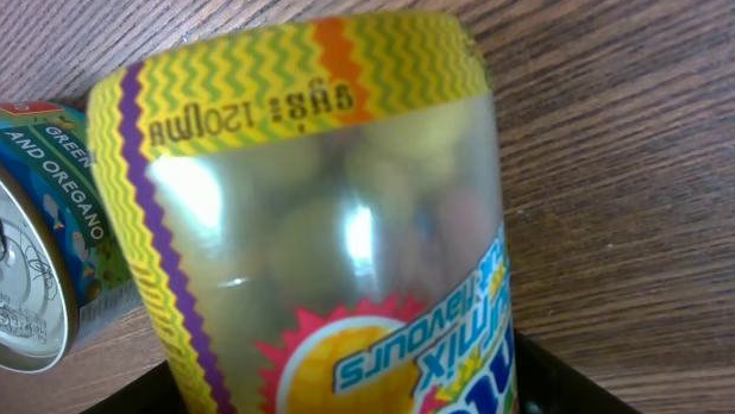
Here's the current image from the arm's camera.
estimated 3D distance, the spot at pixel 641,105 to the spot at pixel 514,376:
56 millimetres
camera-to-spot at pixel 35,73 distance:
118 millimetres
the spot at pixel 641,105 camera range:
71 millimetres
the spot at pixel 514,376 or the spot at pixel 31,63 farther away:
The spot at pixel 31,63
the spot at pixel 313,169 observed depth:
49 millimetres
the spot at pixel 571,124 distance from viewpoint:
76 millimetres
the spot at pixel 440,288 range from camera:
57 millimetres
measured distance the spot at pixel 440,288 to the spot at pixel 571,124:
45 millimetres
